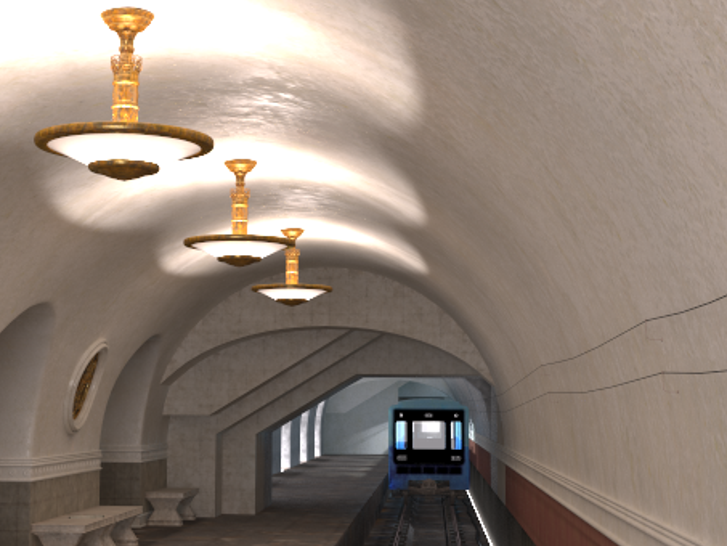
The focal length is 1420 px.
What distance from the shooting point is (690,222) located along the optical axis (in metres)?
4.83

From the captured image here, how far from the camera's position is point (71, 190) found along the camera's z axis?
474 inches

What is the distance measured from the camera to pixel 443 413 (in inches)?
1510

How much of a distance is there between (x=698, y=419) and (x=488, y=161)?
8.79 feet

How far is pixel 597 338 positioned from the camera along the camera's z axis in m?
8.31

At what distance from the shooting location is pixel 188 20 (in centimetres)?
813

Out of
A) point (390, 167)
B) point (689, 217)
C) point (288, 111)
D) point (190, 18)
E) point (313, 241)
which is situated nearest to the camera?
point (689, 217)

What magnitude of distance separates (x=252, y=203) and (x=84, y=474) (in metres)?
4.93

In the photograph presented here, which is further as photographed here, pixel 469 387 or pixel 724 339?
pixel 469 387

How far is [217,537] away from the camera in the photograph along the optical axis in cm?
2001

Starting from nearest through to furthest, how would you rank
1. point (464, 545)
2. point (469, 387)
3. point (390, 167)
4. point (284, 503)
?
point (390, 167) < point (284, 503) < point (464, 545) < point (469, 387)

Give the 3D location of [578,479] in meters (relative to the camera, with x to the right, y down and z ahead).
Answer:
(1.68, 1.61, 11.25)

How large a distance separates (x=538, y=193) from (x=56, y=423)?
10423 mm

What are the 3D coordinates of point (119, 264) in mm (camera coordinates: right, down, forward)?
(-2693, -98, 15605)

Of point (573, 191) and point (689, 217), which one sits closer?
point (689, 217)

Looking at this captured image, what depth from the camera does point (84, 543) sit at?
16907mm

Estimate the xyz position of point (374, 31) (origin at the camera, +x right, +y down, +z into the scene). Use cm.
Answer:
(5, -120, 707)

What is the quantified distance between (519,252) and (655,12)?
6.01 m

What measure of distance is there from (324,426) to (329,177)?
47122 mm

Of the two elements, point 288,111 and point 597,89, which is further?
point 288,111

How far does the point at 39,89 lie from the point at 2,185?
5.87 feet

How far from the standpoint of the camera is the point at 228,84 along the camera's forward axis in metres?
9.75

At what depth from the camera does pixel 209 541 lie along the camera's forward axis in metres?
19.3
